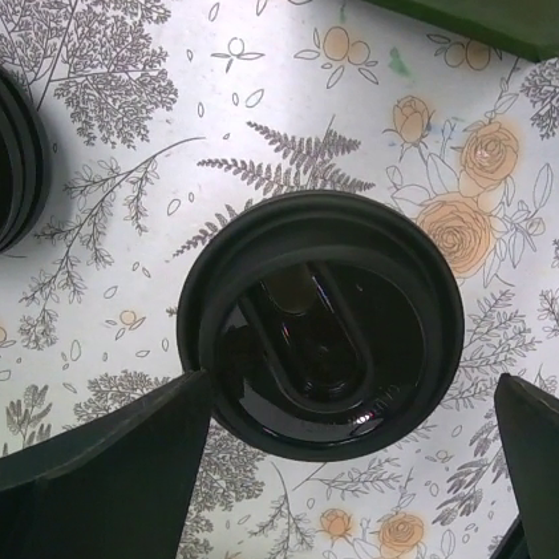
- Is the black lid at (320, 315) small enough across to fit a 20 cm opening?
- Yes.
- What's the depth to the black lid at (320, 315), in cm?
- 14.6 cm.
